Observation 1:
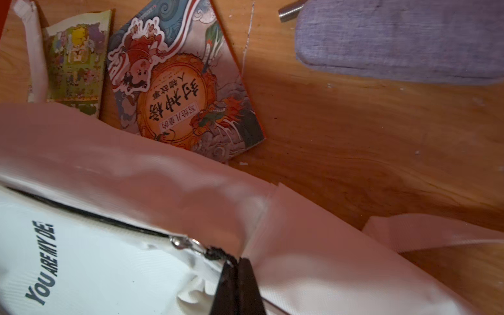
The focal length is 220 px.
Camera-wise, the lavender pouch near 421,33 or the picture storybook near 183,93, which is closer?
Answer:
the lavender pouch
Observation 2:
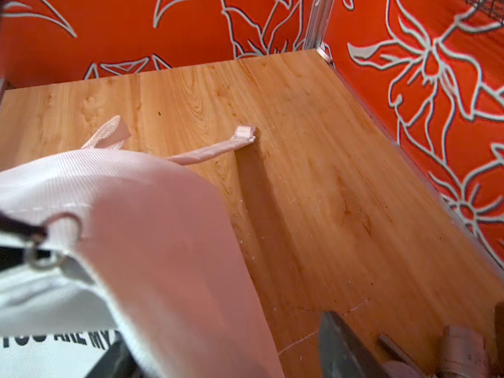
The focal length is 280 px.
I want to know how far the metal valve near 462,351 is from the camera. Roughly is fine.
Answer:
32 cm
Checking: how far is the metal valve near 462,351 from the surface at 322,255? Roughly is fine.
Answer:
17 cm
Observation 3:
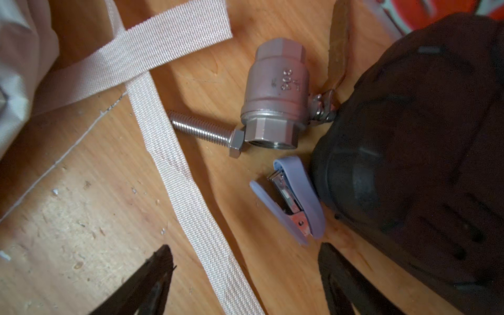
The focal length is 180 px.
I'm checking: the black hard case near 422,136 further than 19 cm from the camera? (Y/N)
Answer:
N
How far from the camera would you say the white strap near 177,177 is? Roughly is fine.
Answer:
14 cm
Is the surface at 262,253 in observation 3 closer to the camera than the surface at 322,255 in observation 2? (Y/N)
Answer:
Y
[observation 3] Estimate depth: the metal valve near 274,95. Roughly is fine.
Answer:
11 cm
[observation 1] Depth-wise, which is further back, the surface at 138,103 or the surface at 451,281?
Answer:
the surface at 138,103
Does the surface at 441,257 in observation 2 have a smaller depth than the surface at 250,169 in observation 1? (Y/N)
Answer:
N
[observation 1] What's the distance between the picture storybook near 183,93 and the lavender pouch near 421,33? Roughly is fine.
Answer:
23 cm
